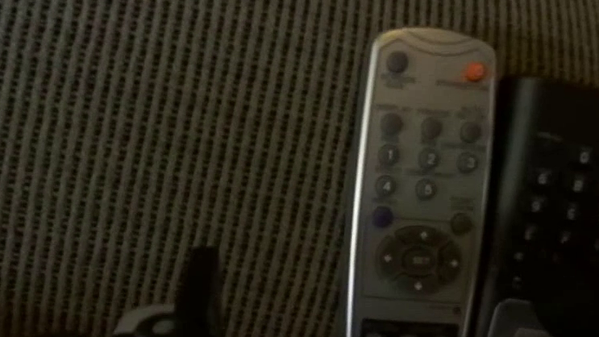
camera depth of point (x=177, y=114) (centimetres) = 21
point (x=488, y=184) z distance from camera (centimetres) = 21
3D dist point (x=488, y=184) to point (x=286, y=142) (centimetres) = 7
point (x=578, y=151) depth value (centimetres) = 21
depth of point (x=297, y=18) (centimetres) = 22
